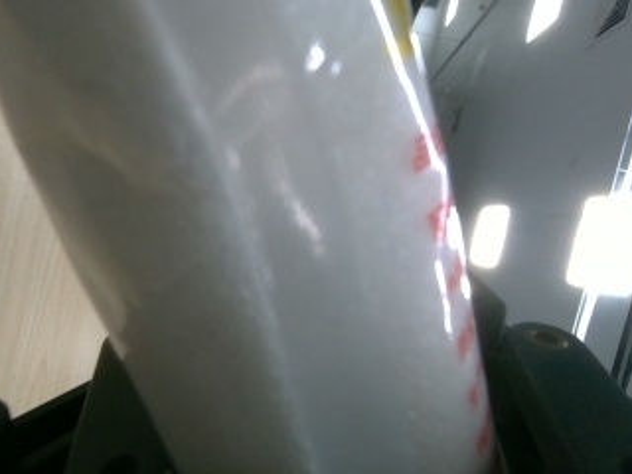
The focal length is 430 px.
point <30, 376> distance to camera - 0.28m
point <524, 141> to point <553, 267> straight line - 0.70m
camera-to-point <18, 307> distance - 0.25m
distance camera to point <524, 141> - 2.43m
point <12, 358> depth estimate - 0.25m
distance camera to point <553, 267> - 2.23m
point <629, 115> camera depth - 1.98m
